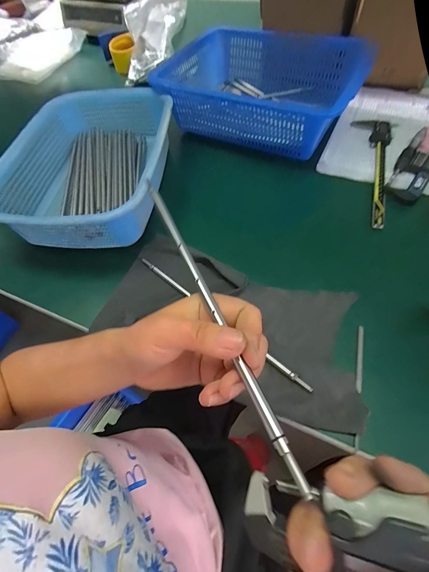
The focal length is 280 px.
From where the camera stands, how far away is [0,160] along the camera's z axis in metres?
0.428

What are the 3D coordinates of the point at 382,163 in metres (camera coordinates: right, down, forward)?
(0.285, -0.208, 0.473)

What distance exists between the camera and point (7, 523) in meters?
0.149

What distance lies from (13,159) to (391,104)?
2.311 feet

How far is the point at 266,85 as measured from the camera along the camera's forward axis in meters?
0.611

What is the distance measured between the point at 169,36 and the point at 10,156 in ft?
1.737

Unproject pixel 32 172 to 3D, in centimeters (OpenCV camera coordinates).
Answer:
(-31.3, -19.5, 48.0)

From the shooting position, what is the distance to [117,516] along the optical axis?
0.636ft

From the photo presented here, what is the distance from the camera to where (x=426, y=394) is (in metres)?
0.306

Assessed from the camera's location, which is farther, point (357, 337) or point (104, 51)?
point (104, 51)

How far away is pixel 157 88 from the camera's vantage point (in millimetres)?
498

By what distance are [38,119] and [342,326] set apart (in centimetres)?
59.6

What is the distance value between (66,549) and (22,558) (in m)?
0.023

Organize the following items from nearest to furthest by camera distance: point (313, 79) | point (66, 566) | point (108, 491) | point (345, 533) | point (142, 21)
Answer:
point (345, 533) < point (66, 566) < point (108, 491) < point (313, 79) < point (142, 21)

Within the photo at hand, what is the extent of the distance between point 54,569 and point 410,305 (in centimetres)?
40.7

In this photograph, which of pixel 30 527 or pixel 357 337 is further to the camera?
pixel 357 337

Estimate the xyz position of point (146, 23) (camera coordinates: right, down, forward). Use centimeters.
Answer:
(-17.4, -66.7, 71.1)

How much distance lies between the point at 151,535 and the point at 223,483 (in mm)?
195

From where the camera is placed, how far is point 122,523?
193 millimetres

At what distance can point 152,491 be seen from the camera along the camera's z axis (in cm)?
26.4

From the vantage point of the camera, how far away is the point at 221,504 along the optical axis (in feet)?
1.193

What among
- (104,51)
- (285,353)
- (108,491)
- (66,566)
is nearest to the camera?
(66,566)

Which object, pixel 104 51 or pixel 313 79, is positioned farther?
pixel 104 51
